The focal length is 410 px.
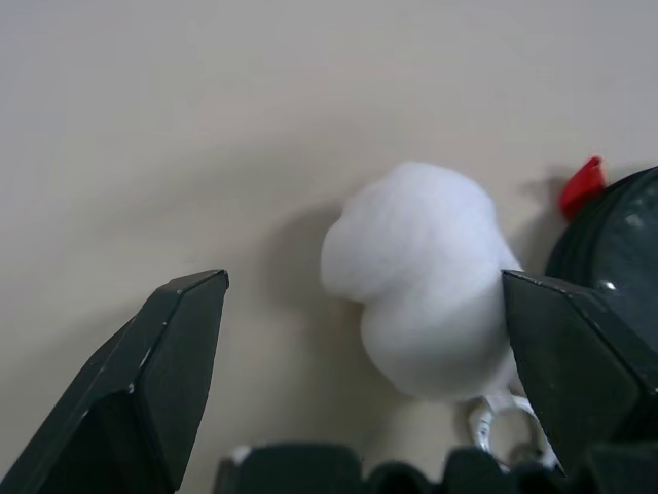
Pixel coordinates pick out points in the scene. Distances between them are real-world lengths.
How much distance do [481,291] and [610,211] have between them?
0.083 meters

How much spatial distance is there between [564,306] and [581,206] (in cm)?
9.8

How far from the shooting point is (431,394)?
0.096m

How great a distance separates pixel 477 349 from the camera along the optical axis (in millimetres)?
92

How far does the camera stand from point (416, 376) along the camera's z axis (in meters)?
0.095

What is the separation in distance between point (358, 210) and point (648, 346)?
6.5 cm

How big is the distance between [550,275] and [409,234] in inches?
3.01

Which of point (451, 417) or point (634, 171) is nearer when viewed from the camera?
point (451, 417)

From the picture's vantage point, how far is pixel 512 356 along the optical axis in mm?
97

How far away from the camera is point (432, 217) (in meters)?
0.095

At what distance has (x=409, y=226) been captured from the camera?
0.314ft

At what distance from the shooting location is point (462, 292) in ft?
0.299

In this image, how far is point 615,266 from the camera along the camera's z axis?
0.130 metres

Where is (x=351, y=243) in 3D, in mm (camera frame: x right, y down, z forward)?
(5, -1, 101)

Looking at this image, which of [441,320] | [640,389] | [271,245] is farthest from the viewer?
[271,245]

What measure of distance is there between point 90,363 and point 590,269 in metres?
0.139

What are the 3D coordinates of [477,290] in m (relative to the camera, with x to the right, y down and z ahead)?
(0.034, 0.010, 0.092)

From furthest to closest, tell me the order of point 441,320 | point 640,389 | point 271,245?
point 271,245, point 441,320, point 640,389

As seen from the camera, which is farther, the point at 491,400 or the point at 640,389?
the point at 491,400

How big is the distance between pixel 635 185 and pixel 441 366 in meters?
0.111

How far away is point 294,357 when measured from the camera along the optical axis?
4.45 inches

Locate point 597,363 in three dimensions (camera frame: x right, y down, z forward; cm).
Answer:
(4.5, 1.9, 6.6)

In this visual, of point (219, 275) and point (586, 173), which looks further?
point (586, 173)
